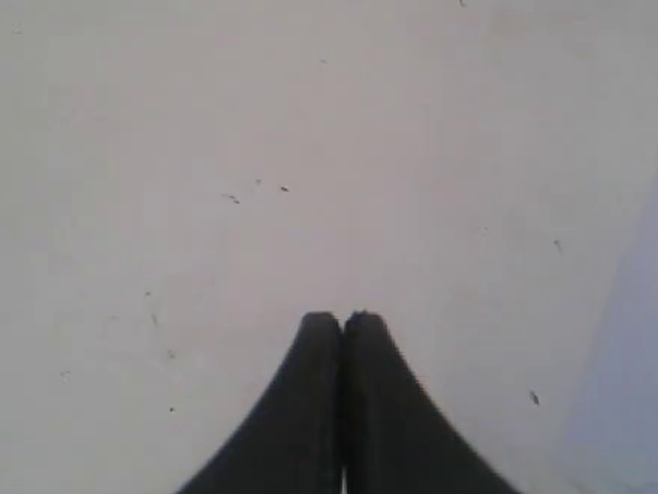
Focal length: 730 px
<question>Which is at less depth: the spot at (208,83) or the spot at (497,222)?</question>
<answer>Of the spot at (208,83) and the spot at (497,222), the one in front from the camera's view is the spot at (497,222).</answer>
<question>Tell me how far into the scene the spot at (646,461) sits, measured from the camera.</question>
<answer>The camera sees the spot at (646,461) at a depth of 0.255 m.</answer>
<question>Camera distance of the spot at (639,44)?</question>
<answer>From the viewpoint of this photo, the spot at (639,44) is 0.433 m away.</answer>
<question>distance from camera to the spot at (77,301)?</question>
<answer>In camera coordinates, the spot at (77,301) has a depth of 0.282 m.</answer>
<question>Tell me if the spot at (90,154) is farther away than the spot at (489,47).</question>
<answer>no</answer>
